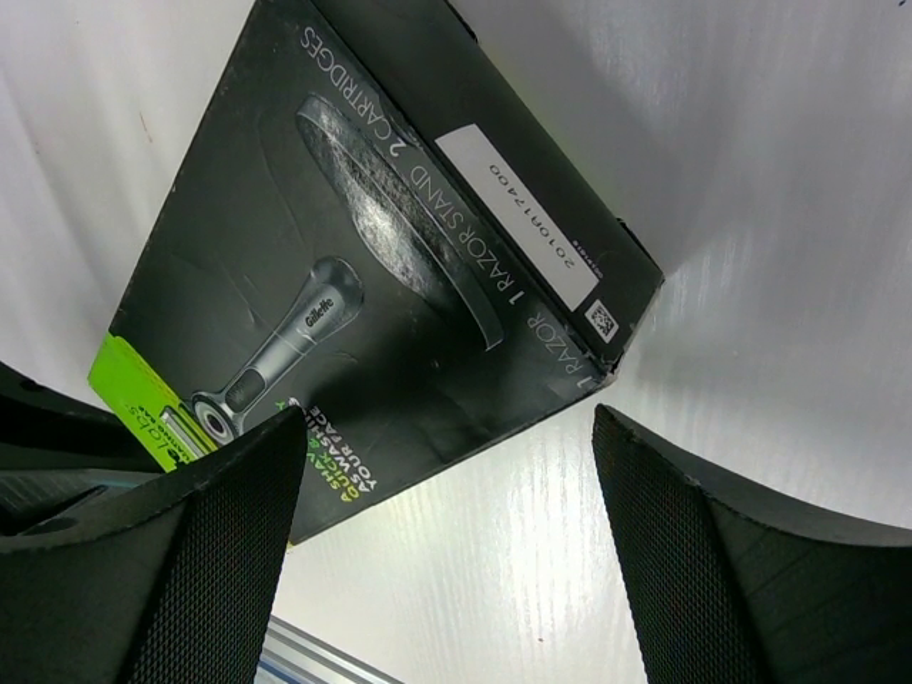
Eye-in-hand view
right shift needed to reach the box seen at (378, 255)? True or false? false
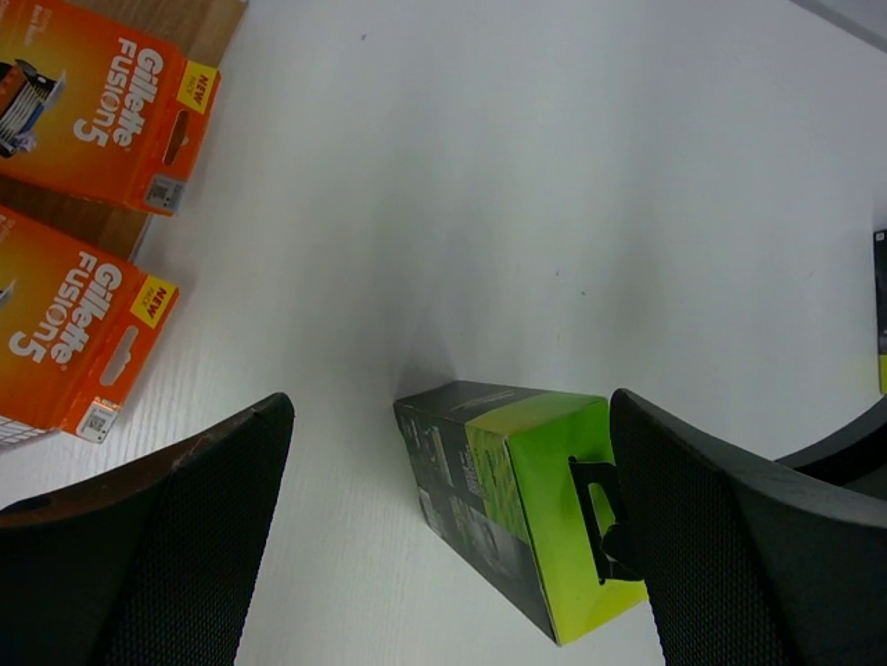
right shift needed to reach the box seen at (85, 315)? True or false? false
